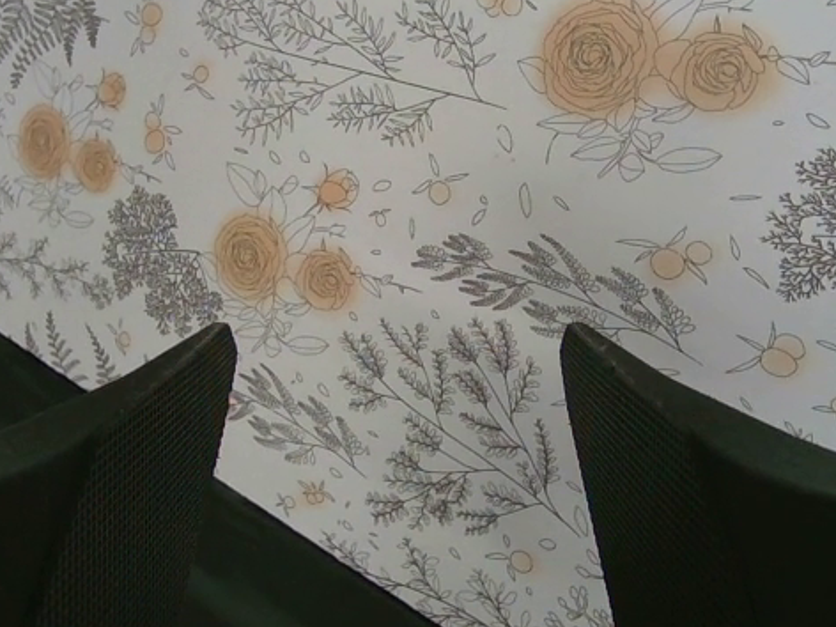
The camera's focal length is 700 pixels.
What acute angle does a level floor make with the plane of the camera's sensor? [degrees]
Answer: 25
